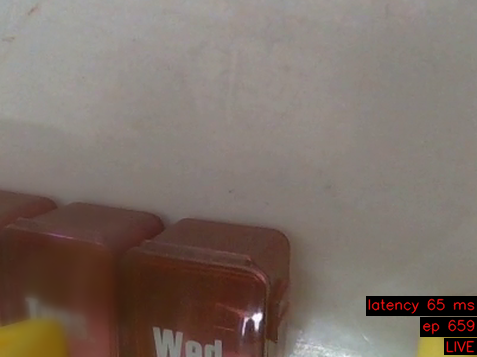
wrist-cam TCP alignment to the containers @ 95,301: 0.027 m left, then 0.013 m up.
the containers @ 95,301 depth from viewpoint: 0.086 m.
